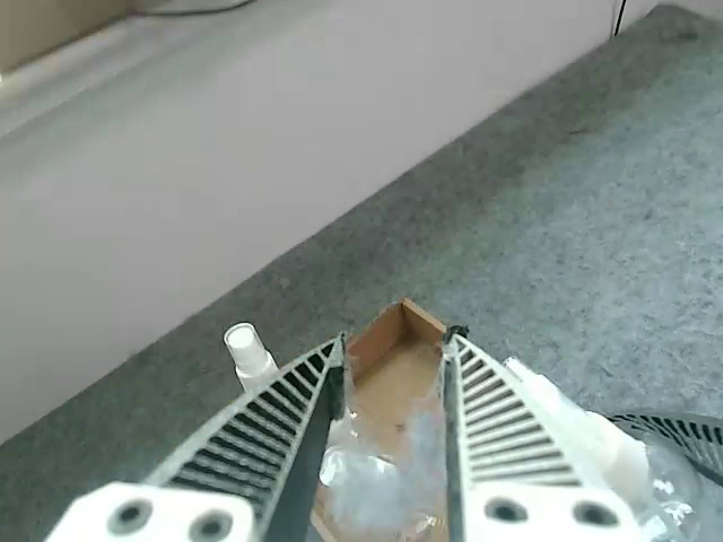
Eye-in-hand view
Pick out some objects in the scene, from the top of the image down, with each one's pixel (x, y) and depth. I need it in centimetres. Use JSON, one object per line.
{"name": "brown cardboard box", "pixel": [395, 360], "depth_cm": 41.3}
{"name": "white bottle", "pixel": [255, 367], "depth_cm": 29.2}

